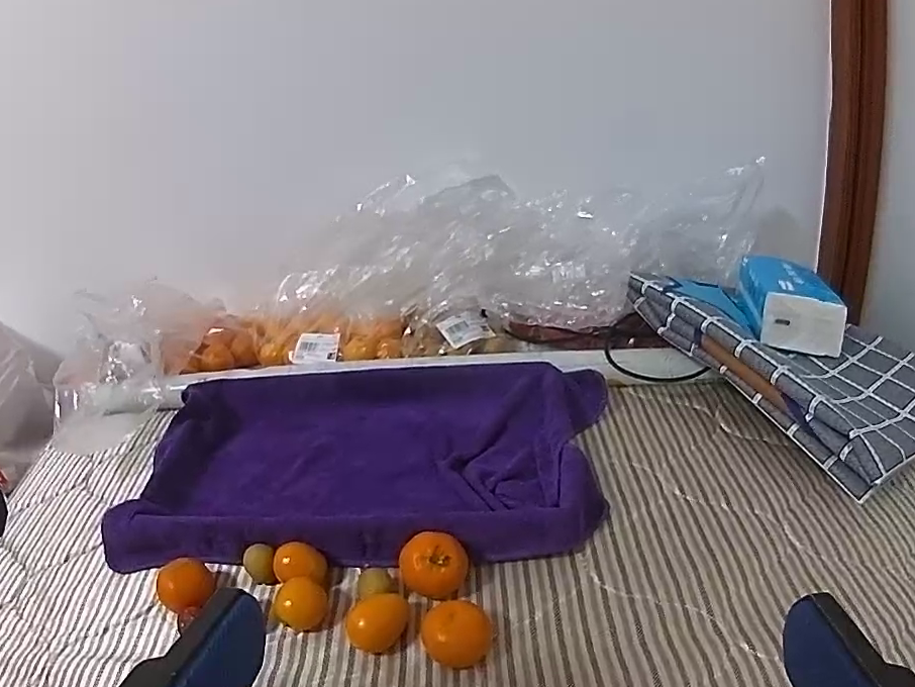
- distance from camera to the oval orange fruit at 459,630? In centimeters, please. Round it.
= 33
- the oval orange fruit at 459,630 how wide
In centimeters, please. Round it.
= 4
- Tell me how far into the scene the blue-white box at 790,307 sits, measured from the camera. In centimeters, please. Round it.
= 55
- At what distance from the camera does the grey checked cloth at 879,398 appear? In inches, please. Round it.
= 20
